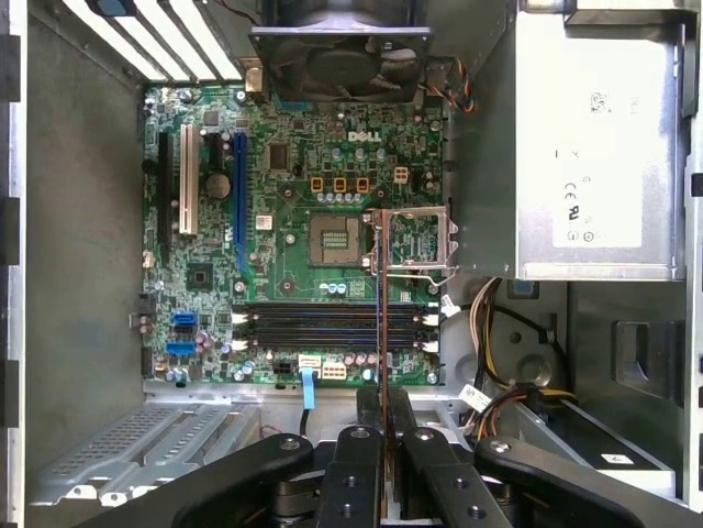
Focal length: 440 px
Between the spot at pixel (x=290, y=502) and the spot at pixel (x=612, y=376), which is nearer the lens? Answer: the spot at pixel (x=290, y=502)
I'd like the distance from the camera to the spot at pixel (x=352, y=211). Answer: 35.1 cm
Is it the spot at pixel (x=553, y=503) or the spot at pixel (x=365, y=286) that's closer to the camera? Answer: the spot at pixel (x=553, y=503)
depth from camera for the spot at pixel (x=59, y=202) Answer: 26.3 cm
I want to know how far the spot at pixel (x=553, y=503) is from the spot at pixel (x=352, y=211). Answer: 27.9 cm
Is the spot at pixel (x=536, y=200) at less than 40 cm from the camera? Yes or no? Answer: yes
Distance between the spot at pixel (x=365, y=286) and the spot at pixel (x=59, y=202) please Answer: 21.7 cm
